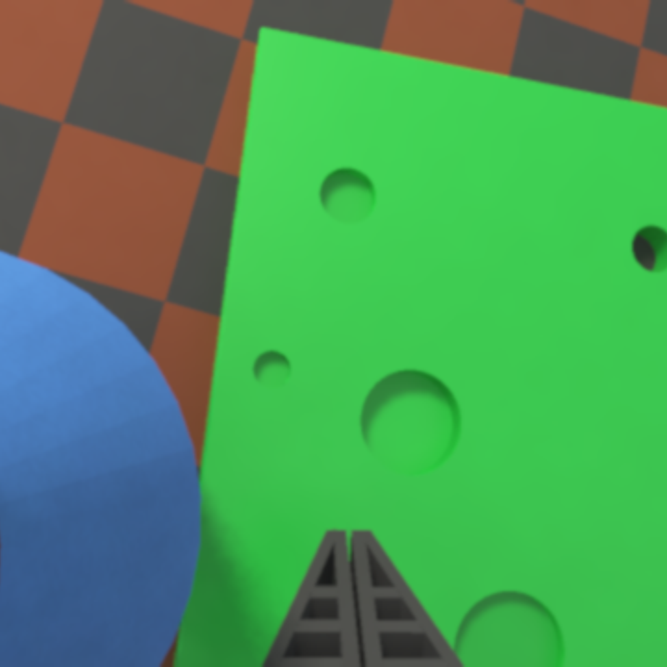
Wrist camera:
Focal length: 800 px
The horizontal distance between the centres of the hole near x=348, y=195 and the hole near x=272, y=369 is 0.05 m.
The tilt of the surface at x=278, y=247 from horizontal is 0°.
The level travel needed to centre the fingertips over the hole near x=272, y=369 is 0.04 m.
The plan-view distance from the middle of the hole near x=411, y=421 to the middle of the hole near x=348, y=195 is 0.06 m.
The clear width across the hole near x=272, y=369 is 0.01 m.
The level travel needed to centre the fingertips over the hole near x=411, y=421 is 0.03 m.
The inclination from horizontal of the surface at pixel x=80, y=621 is 59°.
